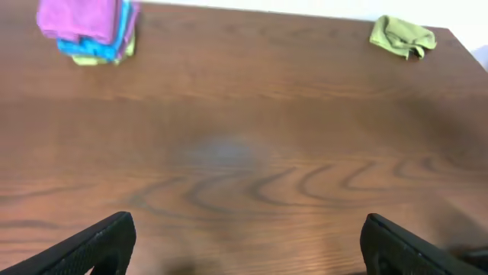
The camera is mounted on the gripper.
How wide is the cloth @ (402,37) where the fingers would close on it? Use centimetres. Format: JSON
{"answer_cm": 9.9}

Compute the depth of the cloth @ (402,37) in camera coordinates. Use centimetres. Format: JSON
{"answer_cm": 77.5}

